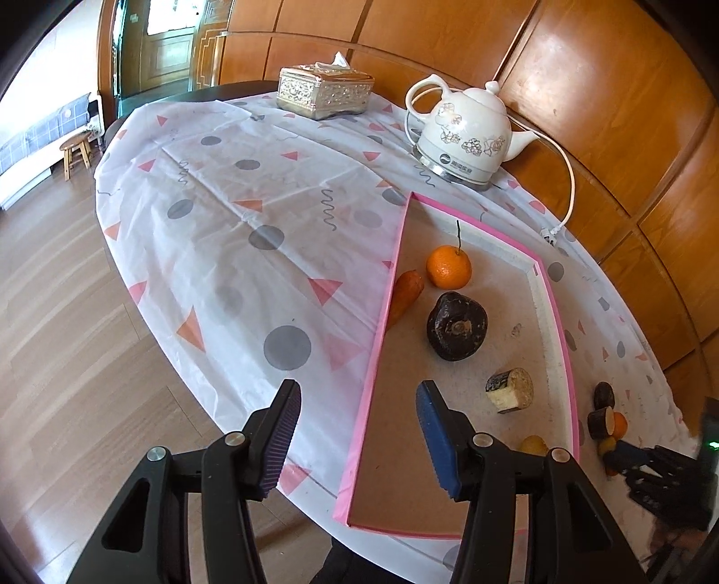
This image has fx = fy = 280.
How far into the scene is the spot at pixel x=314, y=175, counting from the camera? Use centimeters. About 29.6 cm
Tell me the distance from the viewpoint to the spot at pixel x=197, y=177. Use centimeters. About 24.3 cm
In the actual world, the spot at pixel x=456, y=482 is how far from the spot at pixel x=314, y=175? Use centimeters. About 32.3 cm
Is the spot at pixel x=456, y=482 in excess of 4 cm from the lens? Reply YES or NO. YES
